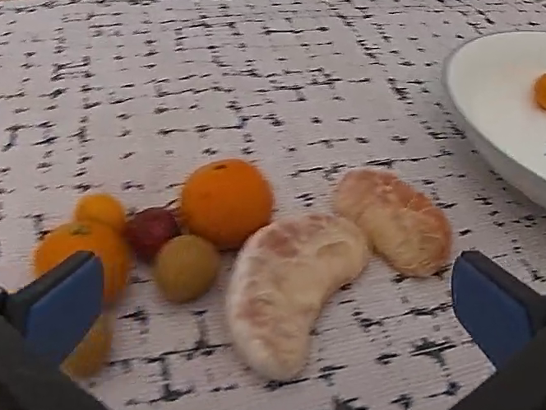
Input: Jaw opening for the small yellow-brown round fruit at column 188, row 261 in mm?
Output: The small yellow-brown round fruit at column 188, row 261 measures 28 mm across.
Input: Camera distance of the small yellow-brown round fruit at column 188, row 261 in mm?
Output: The camera sees the small yellow-brown round fruit at column 188, row 261 at a depth of 239 mm.
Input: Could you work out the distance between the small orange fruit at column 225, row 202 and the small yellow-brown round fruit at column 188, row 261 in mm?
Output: Straight-line distance, the small orange fruit at column 225, row 202 to the small yellow-brown round fruit at column 188, row 261: 33 mm.
